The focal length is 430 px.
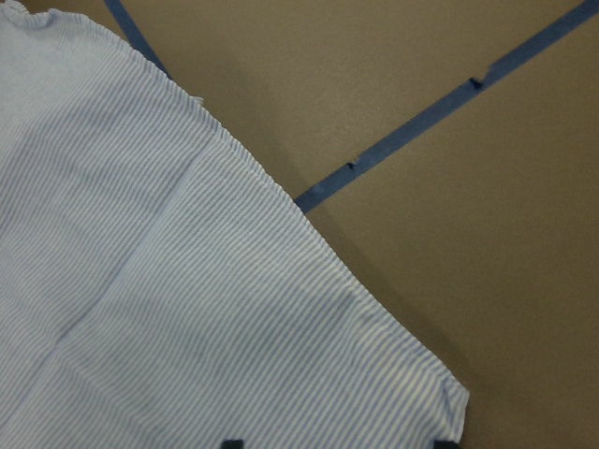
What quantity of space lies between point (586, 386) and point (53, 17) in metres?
0.32

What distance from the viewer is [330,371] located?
0.558 feet

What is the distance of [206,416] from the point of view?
174 millimetres

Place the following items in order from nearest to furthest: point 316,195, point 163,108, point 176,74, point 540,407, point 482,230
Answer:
point 540,407 < point 482,230 < point 316,195 < point 163,108 < point 176,74

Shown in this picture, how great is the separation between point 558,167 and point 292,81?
0.451 feet

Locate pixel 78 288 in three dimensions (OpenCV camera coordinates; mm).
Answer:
(-109, 32, 212)

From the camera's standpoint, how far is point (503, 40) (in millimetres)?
216

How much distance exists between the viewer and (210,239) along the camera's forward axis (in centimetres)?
20.4

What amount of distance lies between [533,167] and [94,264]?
0.685ft

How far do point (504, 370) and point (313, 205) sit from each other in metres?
0.10

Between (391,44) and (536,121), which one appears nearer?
(536,121)

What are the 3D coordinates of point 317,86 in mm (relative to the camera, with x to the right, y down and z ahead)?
(9, -73, 232)

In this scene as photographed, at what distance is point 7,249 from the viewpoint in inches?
9.20

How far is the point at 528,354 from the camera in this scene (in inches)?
6.34

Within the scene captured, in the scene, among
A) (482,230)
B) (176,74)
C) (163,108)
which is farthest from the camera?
(176,74)

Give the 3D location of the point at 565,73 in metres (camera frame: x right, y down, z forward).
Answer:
(0.123, -0.070, 0.201)

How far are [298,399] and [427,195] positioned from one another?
0.10m

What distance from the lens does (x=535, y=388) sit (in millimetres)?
156

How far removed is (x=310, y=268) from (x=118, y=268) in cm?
9.6

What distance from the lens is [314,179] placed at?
210 mm

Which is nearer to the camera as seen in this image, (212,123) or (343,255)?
(343,255)

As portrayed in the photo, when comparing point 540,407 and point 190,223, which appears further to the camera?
point 190,223

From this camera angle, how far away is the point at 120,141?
0.759 ft
